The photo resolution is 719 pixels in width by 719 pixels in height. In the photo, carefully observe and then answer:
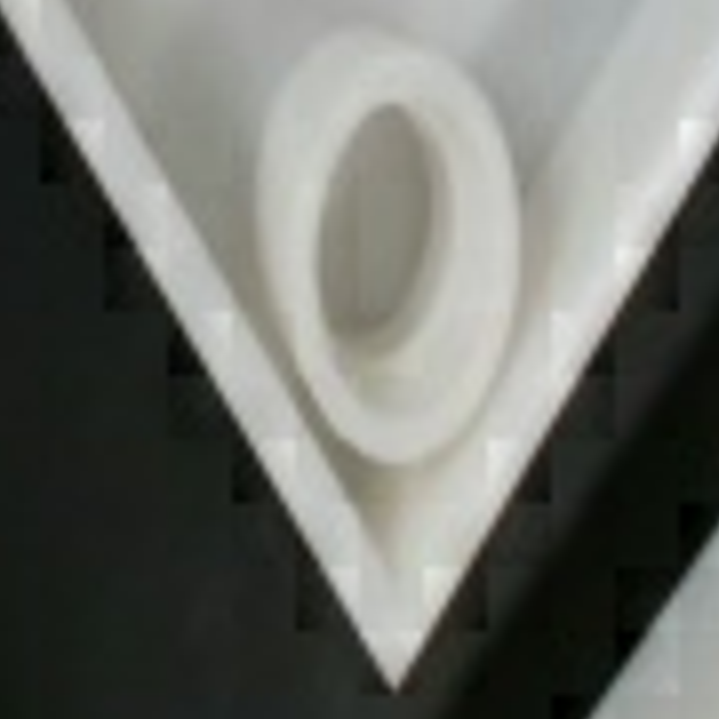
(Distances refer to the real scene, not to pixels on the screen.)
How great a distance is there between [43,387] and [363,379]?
0.049 m

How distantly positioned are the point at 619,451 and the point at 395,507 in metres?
0.050

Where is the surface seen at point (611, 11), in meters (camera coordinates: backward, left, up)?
(-0.207, -0.039, 0.031)

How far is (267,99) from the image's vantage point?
195mm

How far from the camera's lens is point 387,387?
18.6 centimetres

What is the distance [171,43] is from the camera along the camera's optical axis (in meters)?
0.190

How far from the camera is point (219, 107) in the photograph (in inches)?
7.60

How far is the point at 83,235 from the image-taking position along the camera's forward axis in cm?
19.1

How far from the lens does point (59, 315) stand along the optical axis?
0.626 feet

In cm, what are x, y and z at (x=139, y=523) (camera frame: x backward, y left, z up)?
(-19.8, 3.5, -1.5)

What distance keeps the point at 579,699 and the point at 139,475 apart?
0.259 feet

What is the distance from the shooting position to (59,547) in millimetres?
195

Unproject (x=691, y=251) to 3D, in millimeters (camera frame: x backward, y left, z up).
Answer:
(-217, -53, 10)

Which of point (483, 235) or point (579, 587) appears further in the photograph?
point (579, 587)

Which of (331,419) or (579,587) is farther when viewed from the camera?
(579,587)

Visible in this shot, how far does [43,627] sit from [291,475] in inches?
1.92

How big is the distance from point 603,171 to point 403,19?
0.107 feet

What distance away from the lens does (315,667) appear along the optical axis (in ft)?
0.684

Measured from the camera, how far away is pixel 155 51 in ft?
0.622

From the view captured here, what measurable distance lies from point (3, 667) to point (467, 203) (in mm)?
83
